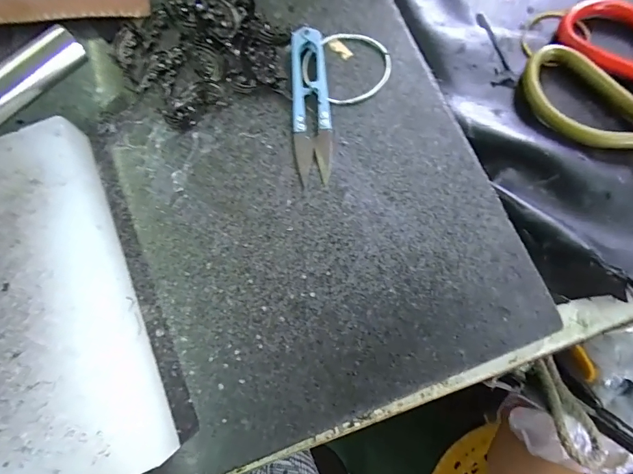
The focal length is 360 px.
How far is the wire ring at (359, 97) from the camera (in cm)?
23.7
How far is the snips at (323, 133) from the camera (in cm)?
22.8
